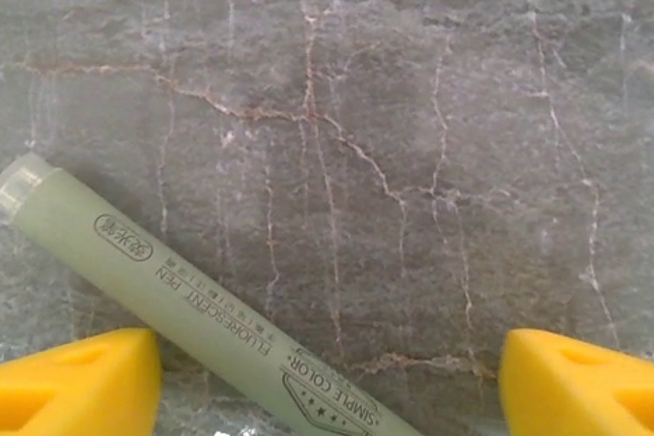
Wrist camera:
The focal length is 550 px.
* **TCP correction for the pale green pen @ (206, 310):** Left by 1.9cm / up by 1.2cm
